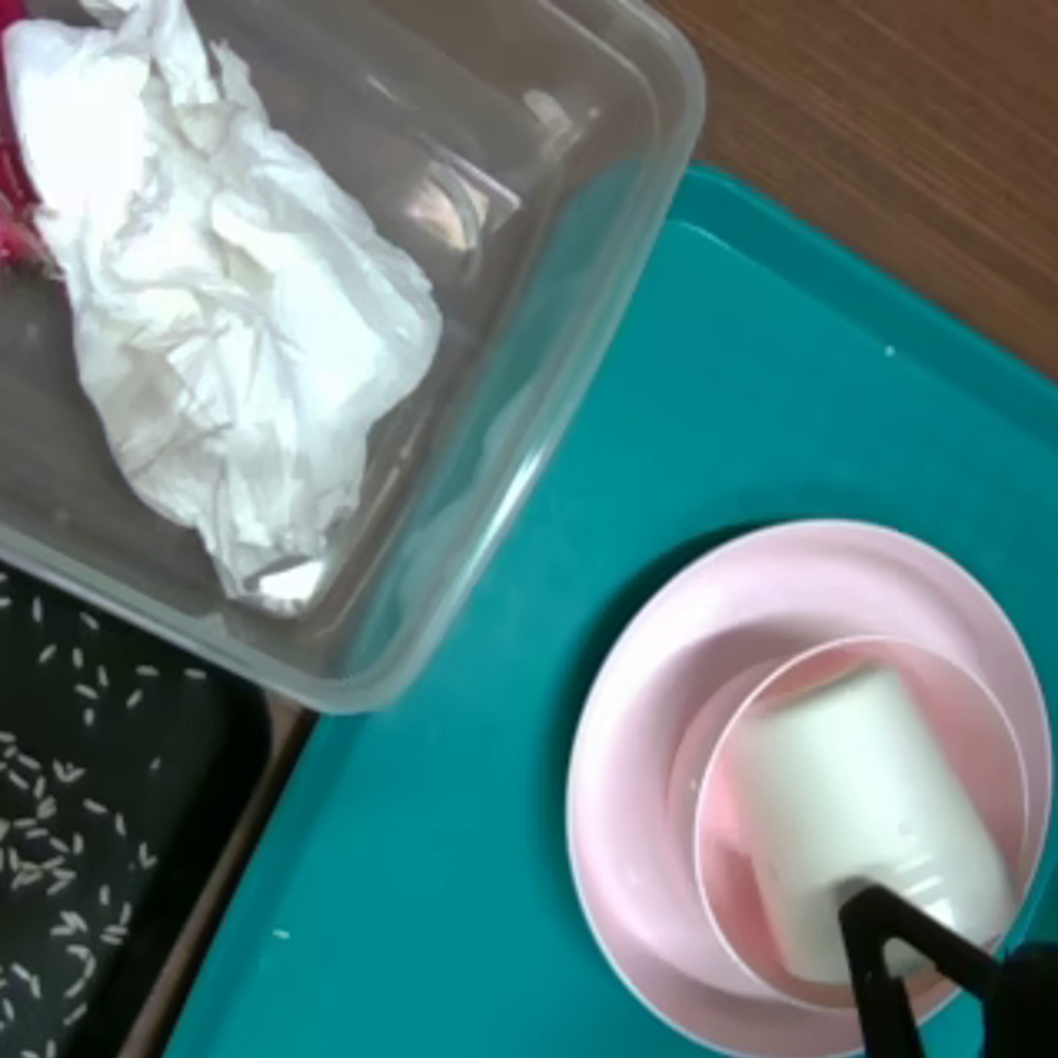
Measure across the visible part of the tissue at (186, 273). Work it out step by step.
Physical size ≈ 14.0 cm
Opposite edges: (8, 65), (360, 477)
Size in the image = sqrt((360 - 8)^2 + (477 - 65)^2) = 542 px
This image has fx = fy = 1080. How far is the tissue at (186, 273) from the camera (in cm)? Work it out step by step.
Depth = focal length * physical size / size in the image = 1080 * 14.0 / 542 = 27.9 cm
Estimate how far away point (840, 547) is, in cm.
37.5
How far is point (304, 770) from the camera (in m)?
0.337
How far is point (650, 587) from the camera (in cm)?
37.3
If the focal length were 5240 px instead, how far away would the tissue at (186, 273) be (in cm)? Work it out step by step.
Depth = focal length * physical size / size in the image = 5240 * 14.0 / 542 = 135.4 cm
